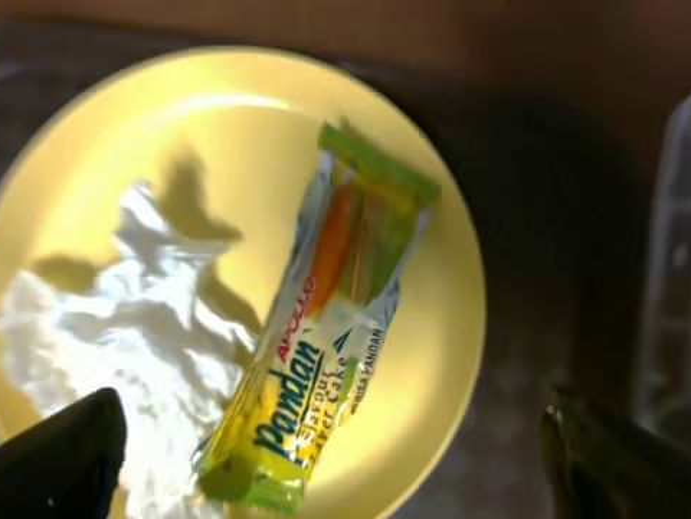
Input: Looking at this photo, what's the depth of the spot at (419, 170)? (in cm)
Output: 17.1
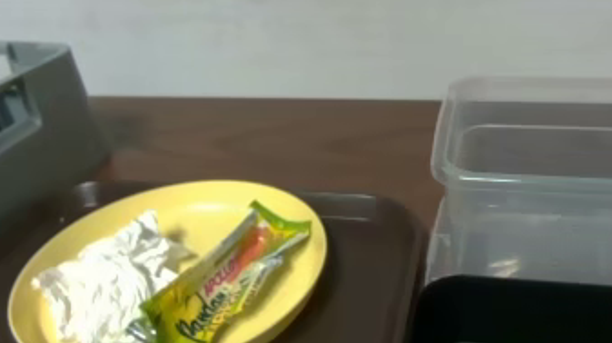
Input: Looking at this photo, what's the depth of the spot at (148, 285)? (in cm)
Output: 34.8
